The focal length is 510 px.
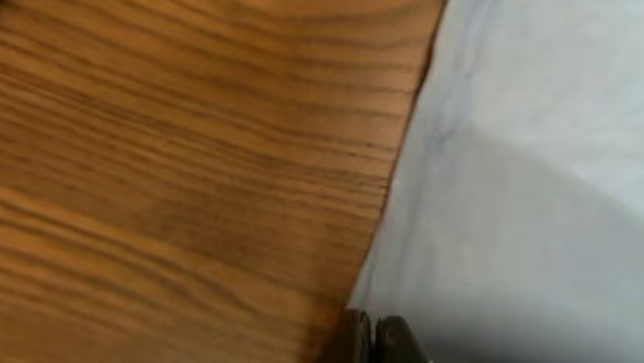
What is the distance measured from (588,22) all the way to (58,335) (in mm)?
221

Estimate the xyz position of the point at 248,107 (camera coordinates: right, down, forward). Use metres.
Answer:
(-0.025, -0.026, 0.183)

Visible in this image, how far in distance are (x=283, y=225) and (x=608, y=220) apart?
12.0 cm

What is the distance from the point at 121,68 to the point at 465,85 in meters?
0.12

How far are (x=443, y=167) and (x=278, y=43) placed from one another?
7.4cm

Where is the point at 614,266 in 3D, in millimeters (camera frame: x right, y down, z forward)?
(110, 32, 182)

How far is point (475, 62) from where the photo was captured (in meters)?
0.18

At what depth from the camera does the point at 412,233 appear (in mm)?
184

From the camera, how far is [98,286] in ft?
0.62

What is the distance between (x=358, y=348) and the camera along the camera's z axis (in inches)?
3.11

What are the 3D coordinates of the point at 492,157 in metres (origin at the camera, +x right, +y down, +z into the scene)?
(0.062, -0.009, 0.181)

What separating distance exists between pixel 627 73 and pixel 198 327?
0.598 ft

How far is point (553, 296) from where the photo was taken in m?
0.18

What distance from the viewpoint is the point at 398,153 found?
182 mm

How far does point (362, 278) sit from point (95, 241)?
0.10 m

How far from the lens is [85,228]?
18.8 centimetres

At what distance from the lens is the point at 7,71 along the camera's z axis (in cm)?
18.5

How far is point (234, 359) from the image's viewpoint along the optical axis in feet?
0.62
